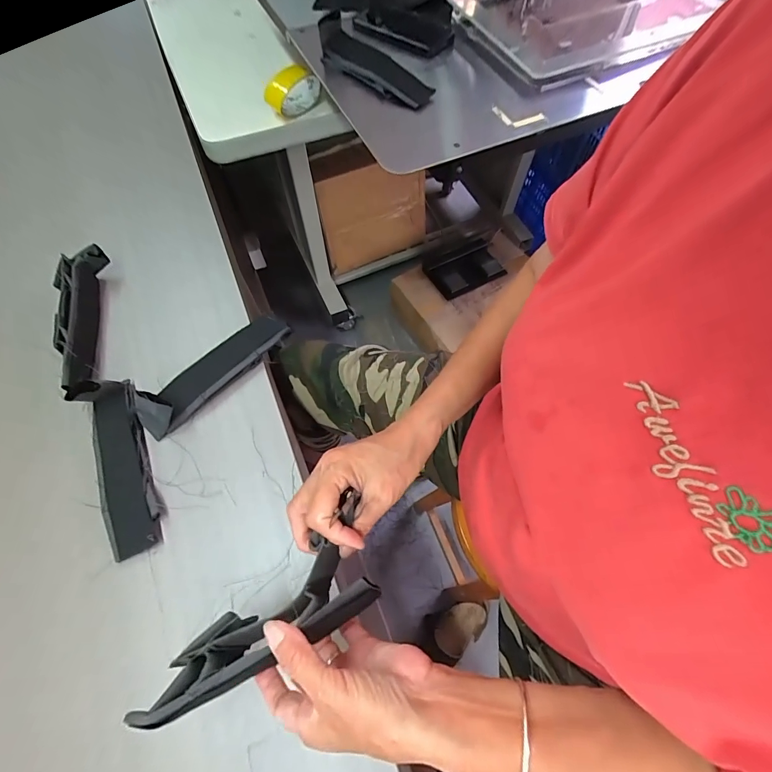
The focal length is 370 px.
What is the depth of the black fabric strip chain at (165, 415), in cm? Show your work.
Edges: (267, 317), (117, 561)
Real size ~ 33.0 cm
Size in pixels = sqrt((267 - 117)**2 + (561 - 317)**2) = 286 px
Distance = focal length * real size / size in pixels = 370 * 33.0 / 286 = 42.7 cm
